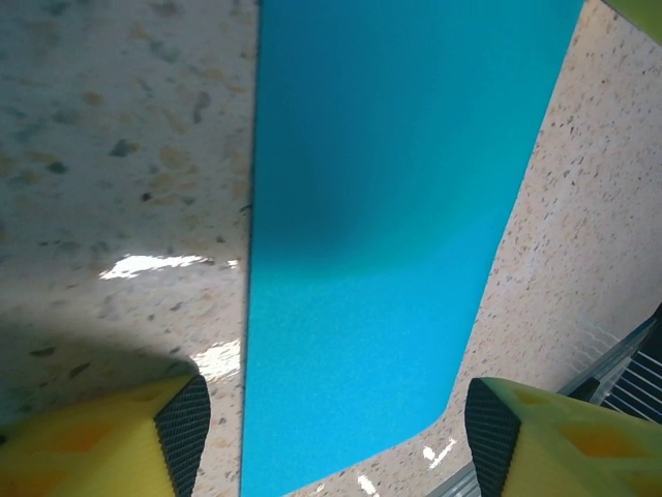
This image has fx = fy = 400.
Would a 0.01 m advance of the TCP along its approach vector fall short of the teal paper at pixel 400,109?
Yes
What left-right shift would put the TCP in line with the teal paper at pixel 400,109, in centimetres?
1.4 right
